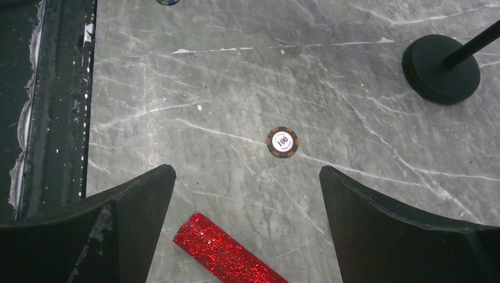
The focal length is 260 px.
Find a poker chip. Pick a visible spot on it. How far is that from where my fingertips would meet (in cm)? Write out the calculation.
Where the fingertips would meet: pixel (244, 172), depth ≈ 14.9 cm
Poker chip: pixel (282, 141), depth ≈ 32.2 cm
Forward = object depth - fingertip depth = 32.2 - 14.9 = 17.3 cm
Right of the fingertips ≈ 4.0 cm
Down from the fingertips ≈ -1.7 cm
Distance = √(forward² + right² + down²) = √(17.3² + 4.0² + (-1.7)²) = 17.8 cm
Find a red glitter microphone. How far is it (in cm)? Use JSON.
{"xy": [230, 262], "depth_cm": 24.8}
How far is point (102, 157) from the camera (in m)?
0.300
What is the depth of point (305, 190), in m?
0.310
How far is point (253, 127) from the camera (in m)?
0.327
